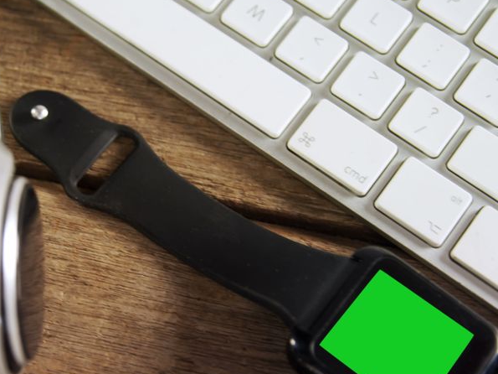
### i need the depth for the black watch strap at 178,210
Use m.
Close to 0.257 metres.

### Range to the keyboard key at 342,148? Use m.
0.254 metres from the camera.

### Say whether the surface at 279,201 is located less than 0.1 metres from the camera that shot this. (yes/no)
no

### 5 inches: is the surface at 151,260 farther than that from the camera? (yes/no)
yes

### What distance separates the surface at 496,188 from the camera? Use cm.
I'd say 24.7 centimetres.

